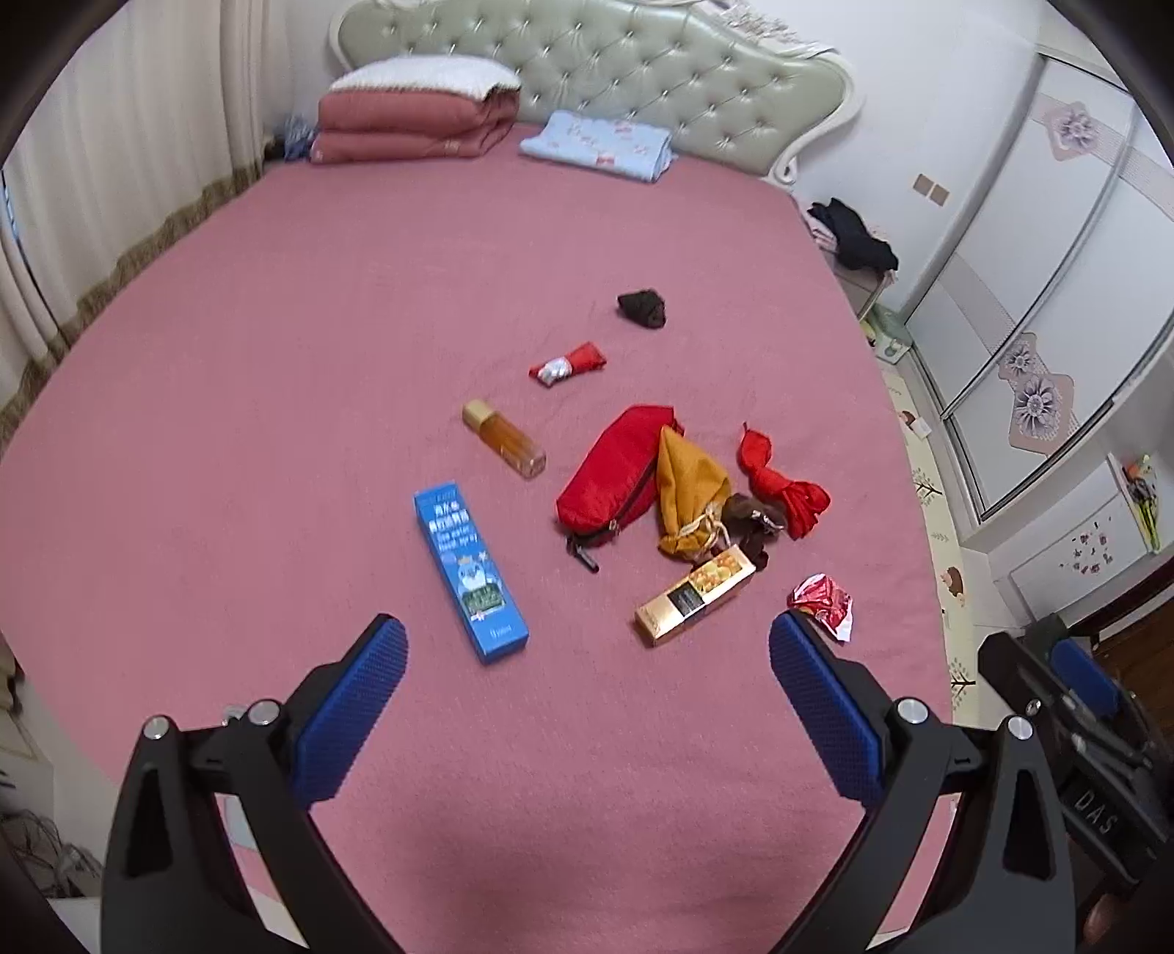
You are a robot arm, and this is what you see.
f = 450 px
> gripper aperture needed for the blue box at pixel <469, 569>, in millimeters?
Around 47 millimeters across.
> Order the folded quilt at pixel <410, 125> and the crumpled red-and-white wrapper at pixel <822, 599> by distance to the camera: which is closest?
It looks like the crumpled red-and-white wrapper is nearer.
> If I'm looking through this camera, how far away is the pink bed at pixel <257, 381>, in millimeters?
Close to 520 millimeters.
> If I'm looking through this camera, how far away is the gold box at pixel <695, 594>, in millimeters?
416 millimeters or so.
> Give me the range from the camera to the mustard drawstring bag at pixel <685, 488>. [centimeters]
The depth is 47.2 centimeters.
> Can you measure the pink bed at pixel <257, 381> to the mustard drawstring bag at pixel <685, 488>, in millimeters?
Around 610 millimeters, point to point.
